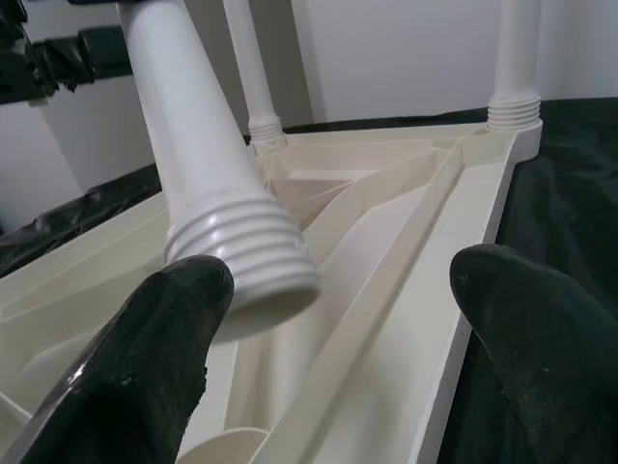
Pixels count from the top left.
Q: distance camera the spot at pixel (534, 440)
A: Around 69 millimetres
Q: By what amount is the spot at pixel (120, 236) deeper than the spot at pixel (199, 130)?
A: Around 214 millimetres
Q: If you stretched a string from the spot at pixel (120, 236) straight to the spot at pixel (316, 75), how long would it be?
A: Around 435 millimetres
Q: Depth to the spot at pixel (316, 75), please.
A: Around 651 millimetres
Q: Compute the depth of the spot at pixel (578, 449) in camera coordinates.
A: Around 62 millimetres
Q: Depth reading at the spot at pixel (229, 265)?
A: Around 105 millimetres
